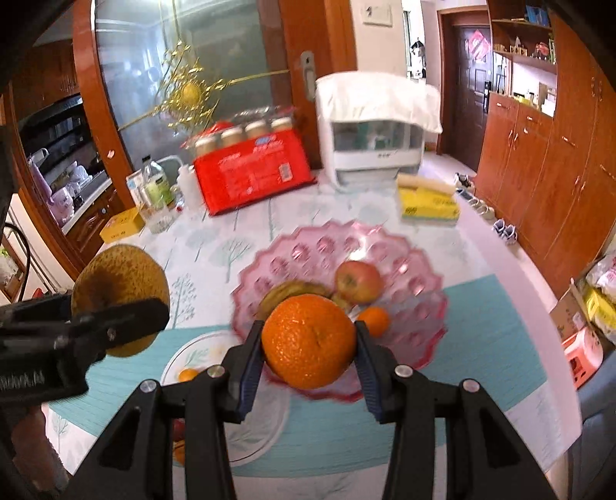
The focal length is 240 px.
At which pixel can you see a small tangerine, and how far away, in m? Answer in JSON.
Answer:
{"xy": [372, 319], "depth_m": 0.280}

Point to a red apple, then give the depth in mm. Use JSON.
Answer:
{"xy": [358, 281], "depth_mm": 309}

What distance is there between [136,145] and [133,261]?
2.591 ft

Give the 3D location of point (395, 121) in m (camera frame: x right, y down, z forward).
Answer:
(0.203, -0.337, 0.453)

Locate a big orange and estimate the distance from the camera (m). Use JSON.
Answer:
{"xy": [308, 340], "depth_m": 0.093}

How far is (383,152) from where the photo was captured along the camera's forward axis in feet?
1.586

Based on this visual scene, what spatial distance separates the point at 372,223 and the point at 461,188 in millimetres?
2012

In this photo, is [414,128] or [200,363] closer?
[200,363]

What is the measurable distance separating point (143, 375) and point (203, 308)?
16.6 centimetres

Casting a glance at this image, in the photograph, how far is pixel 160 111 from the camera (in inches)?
20.23

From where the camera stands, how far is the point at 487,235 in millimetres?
416

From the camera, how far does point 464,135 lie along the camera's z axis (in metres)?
2.189

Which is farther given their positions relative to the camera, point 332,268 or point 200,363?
point 332,268

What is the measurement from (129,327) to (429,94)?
64.3 cm

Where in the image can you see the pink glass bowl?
(416, 269)

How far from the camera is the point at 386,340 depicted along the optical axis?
0.282m

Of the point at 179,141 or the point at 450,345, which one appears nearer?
the point at 450,345

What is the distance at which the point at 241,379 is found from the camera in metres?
0.074

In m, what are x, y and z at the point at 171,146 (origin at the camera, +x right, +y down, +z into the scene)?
(-0.451, -0.391, 0.607)

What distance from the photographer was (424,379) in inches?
2.77

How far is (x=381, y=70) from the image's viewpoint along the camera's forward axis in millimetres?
478
